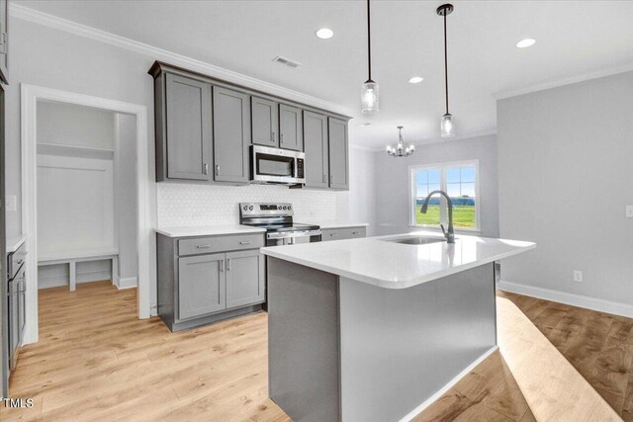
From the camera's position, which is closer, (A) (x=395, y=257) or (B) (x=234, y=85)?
(A) (x=395, y=257)

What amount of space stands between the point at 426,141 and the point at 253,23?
5.50 meters

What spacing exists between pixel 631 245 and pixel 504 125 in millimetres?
1908

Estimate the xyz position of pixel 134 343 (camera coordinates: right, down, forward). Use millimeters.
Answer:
(-1493, 1084, 2555)

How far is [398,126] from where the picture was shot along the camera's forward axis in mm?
5914

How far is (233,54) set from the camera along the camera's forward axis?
3123mm

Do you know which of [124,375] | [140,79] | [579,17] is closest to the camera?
[124,375]

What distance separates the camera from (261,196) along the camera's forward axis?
4.01 m

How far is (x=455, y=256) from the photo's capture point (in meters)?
1.56

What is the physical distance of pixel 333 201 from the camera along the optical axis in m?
4.88

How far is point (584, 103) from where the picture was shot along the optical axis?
139 inches

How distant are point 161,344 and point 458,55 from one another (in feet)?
12.5

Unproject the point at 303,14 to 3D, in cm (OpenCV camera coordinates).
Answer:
(-11, -155, 247)

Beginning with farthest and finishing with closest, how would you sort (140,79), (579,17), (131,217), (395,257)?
(131,217)
(140,79)
(579,17)
(395,257)

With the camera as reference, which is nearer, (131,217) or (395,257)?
(395,257)

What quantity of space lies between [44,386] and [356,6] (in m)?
3.34

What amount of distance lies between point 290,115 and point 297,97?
1.41 feet

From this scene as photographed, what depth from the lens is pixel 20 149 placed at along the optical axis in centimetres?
246

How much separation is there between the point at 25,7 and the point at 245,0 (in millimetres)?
1738

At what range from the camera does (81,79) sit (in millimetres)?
2740

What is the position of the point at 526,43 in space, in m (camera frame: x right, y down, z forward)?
(1.95, -1.55, 2.90)

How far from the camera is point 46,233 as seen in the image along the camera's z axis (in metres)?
4.34

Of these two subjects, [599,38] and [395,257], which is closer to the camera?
[395,257]
